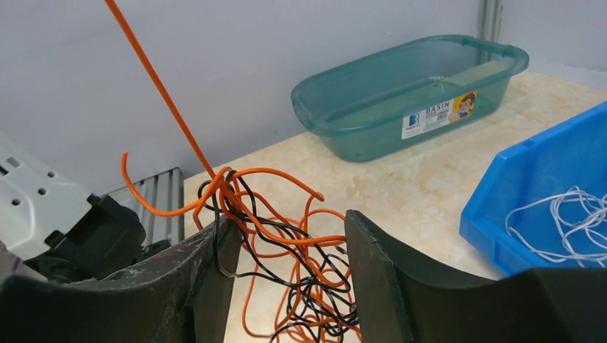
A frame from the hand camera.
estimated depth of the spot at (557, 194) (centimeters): 32.7
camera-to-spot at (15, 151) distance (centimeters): 26.3
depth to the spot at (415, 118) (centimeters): 45.0
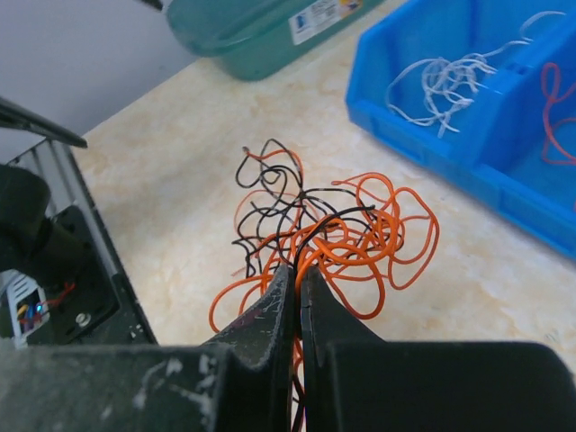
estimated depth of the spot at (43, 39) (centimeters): 60.4
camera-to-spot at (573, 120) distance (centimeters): 37.8
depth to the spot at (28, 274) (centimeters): 42.7
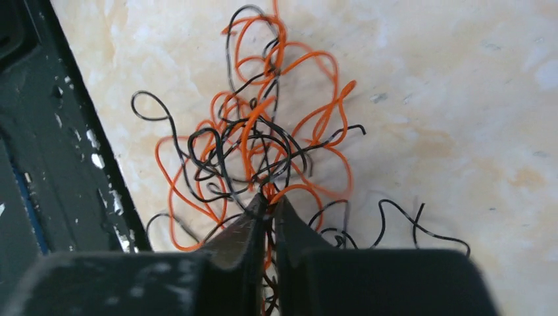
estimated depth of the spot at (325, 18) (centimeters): 17.0
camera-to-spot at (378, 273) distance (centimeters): 3.2
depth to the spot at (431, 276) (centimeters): 3.2
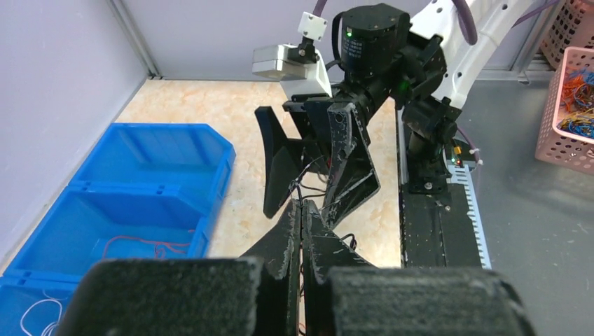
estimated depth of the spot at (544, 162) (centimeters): 57.7
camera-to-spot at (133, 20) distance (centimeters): 82.0
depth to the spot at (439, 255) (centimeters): 48.6
